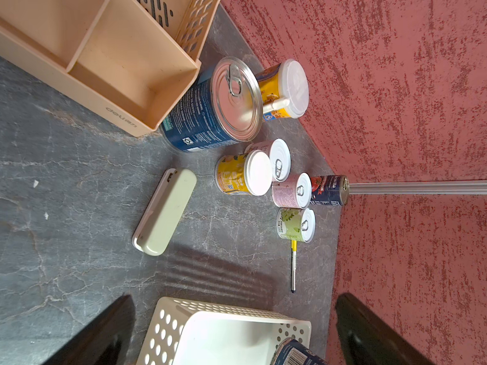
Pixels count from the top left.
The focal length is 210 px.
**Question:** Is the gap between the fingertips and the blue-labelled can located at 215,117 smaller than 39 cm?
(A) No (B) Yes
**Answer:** (B) Yes

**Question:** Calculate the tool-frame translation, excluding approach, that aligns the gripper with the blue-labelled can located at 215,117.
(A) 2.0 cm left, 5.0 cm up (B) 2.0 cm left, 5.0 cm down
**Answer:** (A) 2.0 cm left, 5.0 cm up

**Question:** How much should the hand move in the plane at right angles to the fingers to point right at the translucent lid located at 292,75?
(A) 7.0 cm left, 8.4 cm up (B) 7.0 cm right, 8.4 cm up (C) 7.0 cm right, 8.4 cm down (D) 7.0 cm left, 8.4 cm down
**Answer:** (B) 7.0 cm right, 8.4 cm up

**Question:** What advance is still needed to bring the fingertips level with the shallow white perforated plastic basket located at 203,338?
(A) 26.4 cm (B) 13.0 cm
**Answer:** (B) 13.0 cm

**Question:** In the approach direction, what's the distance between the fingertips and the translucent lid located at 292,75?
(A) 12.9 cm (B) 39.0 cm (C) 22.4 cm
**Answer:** (C) 22.4 cm

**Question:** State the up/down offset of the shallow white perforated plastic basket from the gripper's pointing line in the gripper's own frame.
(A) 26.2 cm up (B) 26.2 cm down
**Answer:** (B) 26.2 cm down

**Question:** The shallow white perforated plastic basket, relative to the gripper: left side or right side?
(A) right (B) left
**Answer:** (B) left

